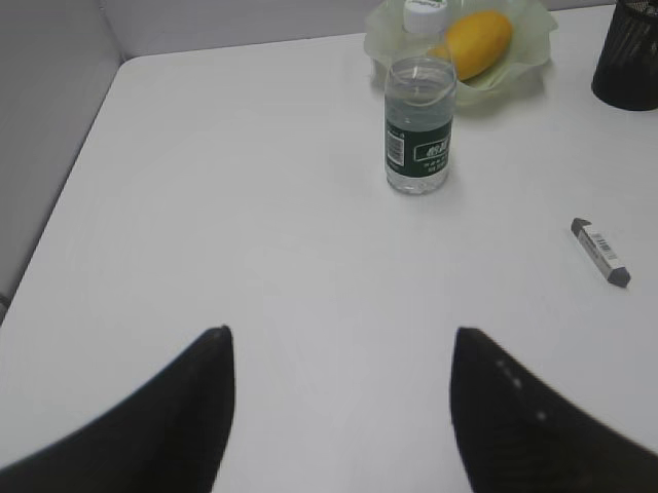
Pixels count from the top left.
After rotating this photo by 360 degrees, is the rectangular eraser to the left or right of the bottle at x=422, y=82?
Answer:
right
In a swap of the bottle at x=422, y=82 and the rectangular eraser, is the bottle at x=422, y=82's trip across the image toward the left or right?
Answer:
right
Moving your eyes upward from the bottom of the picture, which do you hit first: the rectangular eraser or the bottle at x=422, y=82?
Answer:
the rectangular eraser
